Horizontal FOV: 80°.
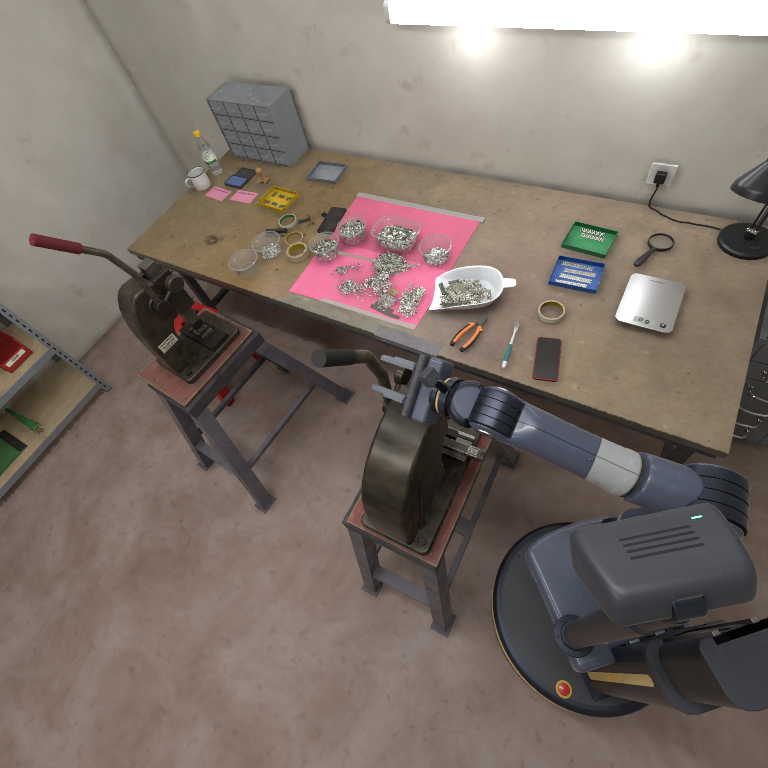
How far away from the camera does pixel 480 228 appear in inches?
72.21

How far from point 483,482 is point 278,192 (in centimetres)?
167.2

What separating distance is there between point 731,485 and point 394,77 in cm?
187.8

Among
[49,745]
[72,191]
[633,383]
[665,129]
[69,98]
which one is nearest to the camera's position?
[633,383]

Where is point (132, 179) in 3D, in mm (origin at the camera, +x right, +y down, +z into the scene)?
(-1563, -1271, 2849)

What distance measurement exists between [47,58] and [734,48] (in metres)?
2.925

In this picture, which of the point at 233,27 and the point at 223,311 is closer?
the point at 233,27

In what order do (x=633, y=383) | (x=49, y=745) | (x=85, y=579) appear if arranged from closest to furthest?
1. (x=633, y=383)
2. (x=49, y=745)
3. (x=85, y=579)

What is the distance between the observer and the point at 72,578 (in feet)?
7.129

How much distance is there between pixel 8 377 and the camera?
2315 millimetres

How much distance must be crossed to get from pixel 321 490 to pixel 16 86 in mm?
2449

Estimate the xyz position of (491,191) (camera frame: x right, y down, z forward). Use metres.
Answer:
(0.454, -0.814, 1.938)

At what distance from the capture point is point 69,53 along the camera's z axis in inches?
92.85

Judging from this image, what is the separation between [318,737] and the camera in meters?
1.680

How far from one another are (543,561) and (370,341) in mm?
1655

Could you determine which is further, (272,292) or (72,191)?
(72,191)

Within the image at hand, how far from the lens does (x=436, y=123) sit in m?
1.917

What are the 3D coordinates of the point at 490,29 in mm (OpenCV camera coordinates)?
(358, -1190, 1539)

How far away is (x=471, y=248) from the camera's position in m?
1.786

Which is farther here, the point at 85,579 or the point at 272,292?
the point at 85,579

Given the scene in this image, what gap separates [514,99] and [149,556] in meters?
2.489

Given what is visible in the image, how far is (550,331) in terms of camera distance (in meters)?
1.522

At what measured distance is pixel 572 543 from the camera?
1.805 ft
